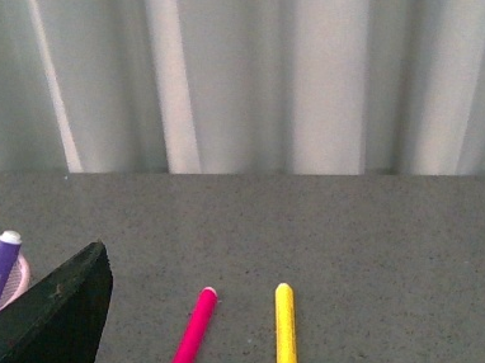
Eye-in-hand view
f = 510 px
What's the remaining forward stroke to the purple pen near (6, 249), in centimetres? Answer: About 16.9 cm
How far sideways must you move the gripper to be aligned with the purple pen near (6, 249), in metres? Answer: 0.175 m left
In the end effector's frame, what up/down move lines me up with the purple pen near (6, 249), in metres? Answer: 0.148 m down
